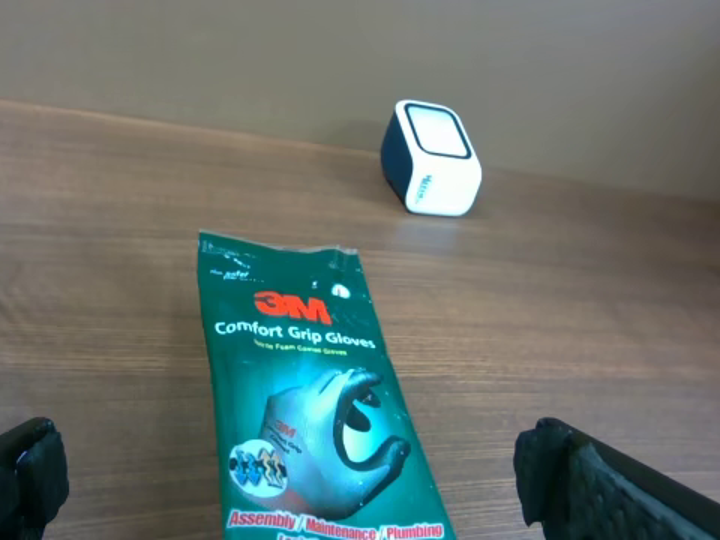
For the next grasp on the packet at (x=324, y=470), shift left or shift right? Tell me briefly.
That's right.
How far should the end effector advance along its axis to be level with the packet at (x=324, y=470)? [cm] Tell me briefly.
I'd say 10.9 cm.
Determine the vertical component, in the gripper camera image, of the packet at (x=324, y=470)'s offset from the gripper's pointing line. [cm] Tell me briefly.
Offset is 13.0 cm down.
